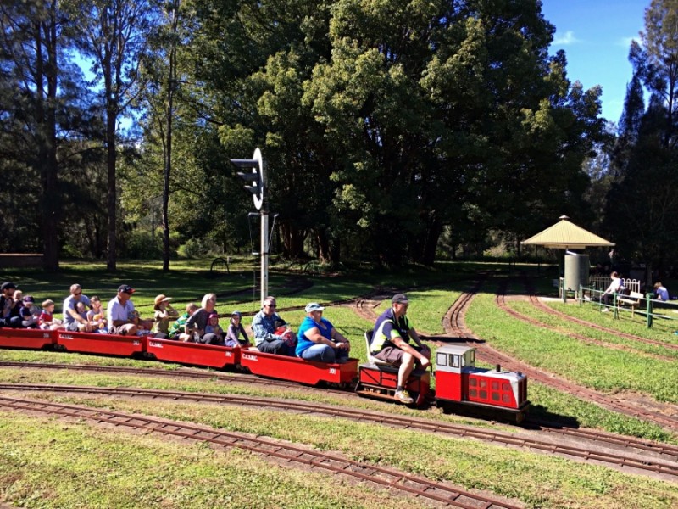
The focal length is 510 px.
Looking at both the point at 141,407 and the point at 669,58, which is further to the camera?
the point at 669,58

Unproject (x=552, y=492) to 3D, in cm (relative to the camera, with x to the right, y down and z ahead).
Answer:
(214, 238, 509)

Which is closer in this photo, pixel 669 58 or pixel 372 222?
pixel 372 222

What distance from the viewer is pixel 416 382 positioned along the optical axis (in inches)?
314

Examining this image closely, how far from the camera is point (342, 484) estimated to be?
5.22 m

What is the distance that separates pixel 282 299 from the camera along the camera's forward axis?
21.5 m

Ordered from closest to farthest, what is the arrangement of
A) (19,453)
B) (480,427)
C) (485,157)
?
(19,453), (480,427), (485,157)

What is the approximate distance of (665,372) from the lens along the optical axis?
9.76m

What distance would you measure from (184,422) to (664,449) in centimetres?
629

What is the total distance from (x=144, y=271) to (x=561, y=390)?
32.9 metres

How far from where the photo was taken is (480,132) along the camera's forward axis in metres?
29.3

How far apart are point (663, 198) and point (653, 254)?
12.3 feet

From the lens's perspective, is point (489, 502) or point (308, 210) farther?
point (308, 210)

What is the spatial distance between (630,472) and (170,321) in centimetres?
1233

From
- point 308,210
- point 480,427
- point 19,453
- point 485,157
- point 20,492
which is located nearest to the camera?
point 20,492

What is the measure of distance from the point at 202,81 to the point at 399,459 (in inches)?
1451

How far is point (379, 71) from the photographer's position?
89.6 ft

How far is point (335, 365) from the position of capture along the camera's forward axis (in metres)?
8.73

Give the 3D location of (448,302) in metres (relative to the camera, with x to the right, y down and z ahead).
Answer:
(4.54, 1.98, 21.05)

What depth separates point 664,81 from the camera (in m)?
37.6

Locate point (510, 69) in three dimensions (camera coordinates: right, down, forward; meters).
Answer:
(9.44, -10.14, 27.97)

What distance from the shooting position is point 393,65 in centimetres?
2841

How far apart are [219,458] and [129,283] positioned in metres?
25.0
